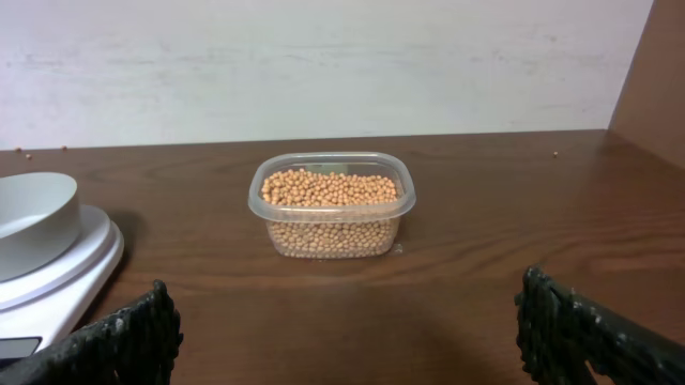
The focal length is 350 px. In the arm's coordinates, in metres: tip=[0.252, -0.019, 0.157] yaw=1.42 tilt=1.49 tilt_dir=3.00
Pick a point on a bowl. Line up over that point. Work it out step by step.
Bowl: pixel (39, 198)
Going straight down, the gripper lands: below the picture
Error right in the picture ≈ -0.301 m
Error up in the picture ≈ 0.224 m
Picture right, in the arm's axes = (cos(yaw), sin(yaw)) = (cos(1.42), sin(1.42)) = (0.150, 0.989)
Picture up, in the arm's axes = (-sin(yaw), cos(yaw)) = (-0.989, 0.150)
Move = error right × picture right + error up × picture up = -0.301 × (0.150, 0.989) + 0.224 × (-0.989, 0.150) = (-0.267, -0.264) m
New position = tip + move = (0.252, -0.019) + (-0.267, -0.264) = (-0.015, -0.283) m
Length of the move = √((-0.267)² + (-0.264)²) = 0.375 m
Lined up before the move (within 0.02 m)? 0.375 ≥ 0.02, so no
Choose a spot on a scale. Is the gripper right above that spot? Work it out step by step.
Scale: pixel (46, 297)
Going straight down, the gripper lands: below the picture
Error right in the picture ≈ -0.244 m
Error up in the picture ≈ 0.136 m
Picture right, in the arm's axes = (cos(yaw), sin(yaw)) = (cos(1.42), sin(1.42)) = (0.150, 0.989)
Picture up, in the arm's axes = (-sin(yaw), cos(yaw)) = (-0.989, 0.150)
Move = error right × picture right + error up × picture up = -0.244 × (0.150, 0.989) + 0.136 × (-0.989, 0.150) = (-0.171, -0.221) m
New position = tip + move = (0.252, -0.019) + (-0.171, -0.221) = (0.081, -0.240) m
Length of the move = √((-0.171)² + (-0.221)²) = 0.279 m
Lined up (within 0.02 m)? 0.279 ≥ 0.02, so no
